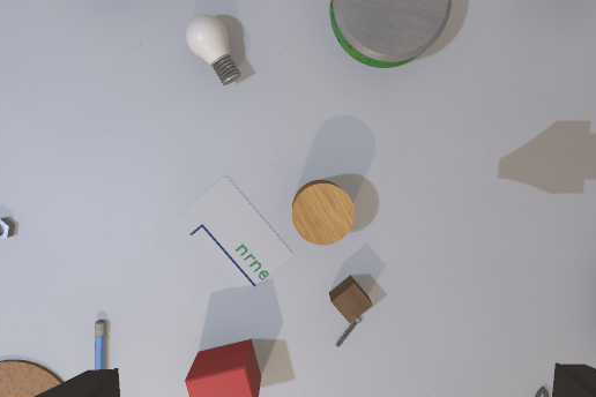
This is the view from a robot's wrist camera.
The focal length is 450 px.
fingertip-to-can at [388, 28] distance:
11in
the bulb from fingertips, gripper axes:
Left 3in, up 5in, forward 10in
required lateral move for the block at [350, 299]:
Right
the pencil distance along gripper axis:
10in
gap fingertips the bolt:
11in
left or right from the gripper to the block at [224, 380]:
Left
